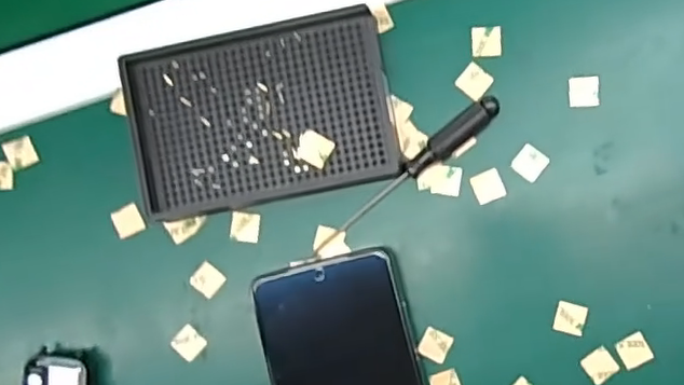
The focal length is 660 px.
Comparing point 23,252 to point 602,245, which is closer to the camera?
point 602,245

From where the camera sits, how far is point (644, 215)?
0.328 m

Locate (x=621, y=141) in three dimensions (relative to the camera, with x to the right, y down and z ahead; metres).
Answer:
(0.149, -0.027, 0.332)

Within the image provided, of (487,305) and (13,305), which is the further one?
(13,305)

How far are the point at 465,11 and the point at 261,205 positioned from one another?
0.155 meters

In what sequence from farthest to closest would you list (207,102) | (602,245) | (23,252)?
(23,252)
(207,102)
(602,245)

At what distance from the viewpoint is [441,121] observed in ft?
1.171

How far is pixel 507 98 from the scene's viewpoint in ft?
1.146

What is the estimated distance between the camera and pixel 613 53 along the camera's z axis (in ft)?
1.104

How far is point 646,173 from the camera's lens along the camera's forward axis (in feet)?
1.077

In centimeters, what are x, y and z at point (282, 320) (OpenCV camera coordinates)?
(-3.0, 6.8, 35.4)

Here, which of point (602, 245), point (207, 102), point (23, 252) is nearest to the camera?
point (602, 245)

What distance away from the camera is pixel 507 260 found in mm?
345

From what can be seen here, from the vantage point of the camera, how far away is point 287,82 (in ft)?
1.192

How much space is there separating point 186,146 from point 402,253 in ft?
0.426

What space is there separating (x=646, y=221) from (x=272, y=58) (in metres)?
0.218

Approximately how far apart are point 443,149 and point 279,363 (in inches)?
5.63

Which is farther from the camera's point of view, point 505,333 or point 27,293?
point 27,293

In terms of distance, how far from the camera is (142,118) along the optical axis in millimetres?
377

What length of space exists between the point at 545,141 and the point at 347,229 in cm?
11.7

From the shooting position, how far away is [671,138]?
1.069 ft

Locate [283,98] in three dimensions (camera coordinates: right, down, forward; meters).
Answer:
(-0.029, -0.049, 0.362)

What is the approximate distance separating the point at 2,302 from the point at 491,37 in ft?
1.030
